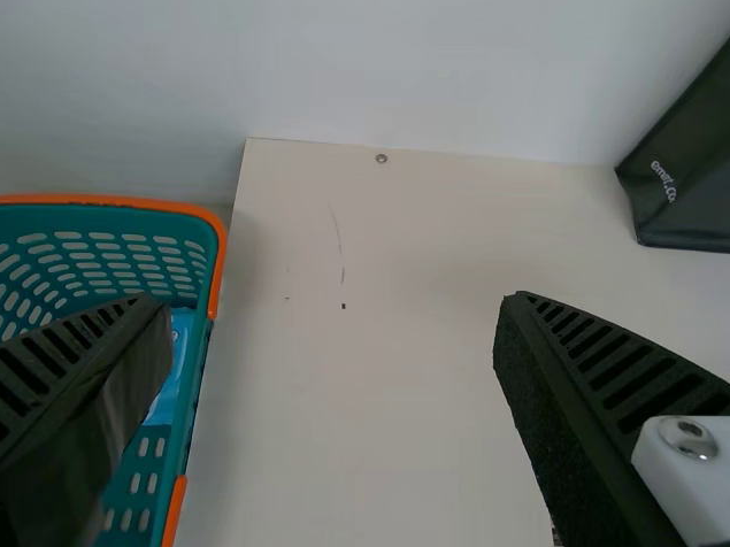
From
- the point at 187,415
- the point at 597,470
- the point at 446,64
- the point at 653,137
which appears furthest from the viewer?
the point at 653,137

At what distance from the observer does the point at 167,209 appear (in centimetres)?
44.3

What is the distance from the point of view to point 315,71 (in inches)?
18.74

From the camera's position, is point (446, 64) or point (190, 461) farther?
point (446, 64)

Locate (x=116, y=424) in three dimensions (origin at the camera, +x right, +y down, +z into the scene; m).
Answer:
(-0.048, 0.029, 0.087)

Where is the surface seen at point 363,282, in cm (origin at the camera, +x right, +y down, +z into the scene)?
(-0.1, 0.9, 47.7)

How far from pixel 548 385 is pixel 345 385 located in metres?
0.354

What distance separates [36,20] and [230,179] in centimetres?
26.2

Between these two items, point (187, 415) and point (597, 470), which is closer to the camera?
point (597, 470)

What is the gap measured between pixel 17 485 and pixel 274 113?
1.688 feet

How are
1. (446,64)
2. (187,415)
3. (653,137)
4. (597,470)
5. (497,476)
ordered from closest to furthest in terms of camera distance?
(597,470)
(187,415)
(497,476)
(446,64)
(653,137)

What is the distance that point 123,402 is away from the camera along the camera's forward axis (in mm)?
89

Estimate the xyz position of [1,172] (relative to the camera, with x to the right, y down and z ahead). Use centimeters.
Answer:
(-49.3, -13.7, 60.0)

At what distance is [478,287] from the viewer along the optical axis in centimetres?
48.7

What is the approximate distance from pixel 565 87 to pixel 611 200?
6.46 inches

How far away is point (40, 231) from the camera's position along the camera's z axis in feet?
1.527

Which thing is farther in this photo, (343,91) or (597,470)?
(343,91)

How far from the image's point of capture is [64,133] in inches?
21.56

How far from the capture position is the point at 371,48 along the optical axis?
0.453m

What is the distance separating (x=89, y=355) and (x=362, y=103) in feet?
1.572

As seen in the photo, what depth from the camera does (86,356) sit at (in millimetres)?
86

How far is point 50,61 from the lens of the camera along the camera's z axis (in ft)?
1.520

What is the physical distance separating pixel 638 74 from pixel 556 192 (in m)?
0.153
